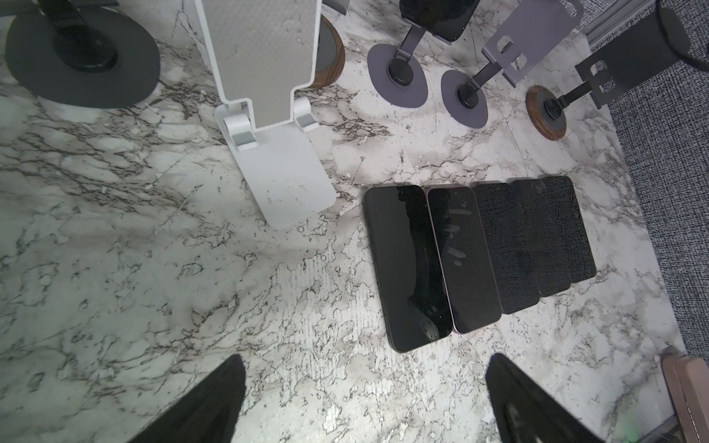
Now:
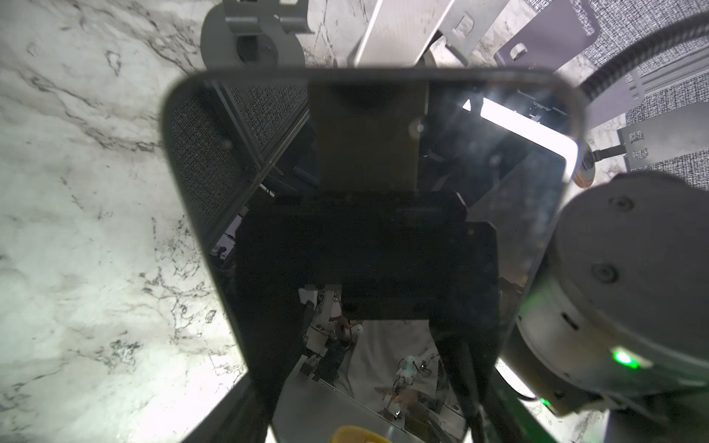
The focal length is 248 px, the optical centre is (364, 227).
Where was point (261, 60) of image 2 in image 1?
[91, 58]
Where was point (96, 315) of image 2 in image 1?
out of view
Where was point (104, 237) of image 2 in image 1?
out of view
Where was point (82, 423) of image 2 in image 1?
out of view
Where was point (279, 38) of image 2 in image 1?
[118, 31]
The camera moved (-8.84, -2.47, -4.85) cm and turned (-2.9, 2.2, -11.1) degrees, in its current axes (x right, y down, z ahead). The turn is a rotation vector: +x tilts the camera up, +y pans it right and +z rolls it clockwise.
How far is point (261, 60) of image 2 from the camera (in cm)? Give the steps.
Same point in image 1: (91, 58)
Lens distortion: small, but non-square pixels can throw off triangulation
Depth by eye ≈ 21.3 cm
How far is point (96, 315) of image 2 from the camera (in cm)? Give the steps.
Same point in image 1: out of view, so can't triangulate
Depth by eye ≈ 15.6 cm
